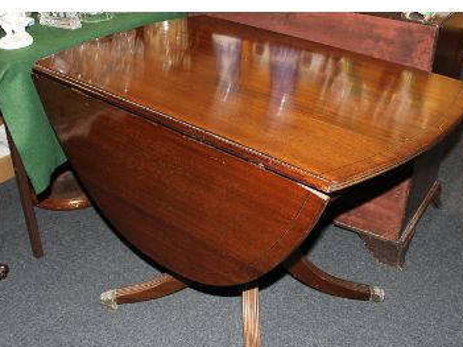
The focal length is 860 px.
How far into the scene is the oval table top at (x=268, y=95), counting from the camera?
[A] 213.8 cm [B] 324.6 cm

A

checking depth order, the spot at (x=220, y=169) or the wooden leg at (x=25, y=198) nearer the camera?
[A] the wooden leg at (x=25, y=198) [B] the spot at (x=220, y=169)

B

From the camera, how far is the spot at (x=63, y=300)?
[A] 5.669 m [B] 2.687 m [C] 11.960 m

B

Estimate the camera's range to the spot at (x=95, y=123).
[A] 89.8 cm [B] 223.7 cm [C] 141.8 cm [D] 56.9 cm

B

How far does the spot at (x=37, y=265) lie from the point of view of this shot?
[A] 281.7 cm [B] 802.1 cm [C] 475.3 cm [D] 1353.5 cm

A

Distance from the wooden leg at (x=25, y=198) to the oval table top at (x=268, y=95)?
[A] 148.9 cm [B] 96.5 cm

B

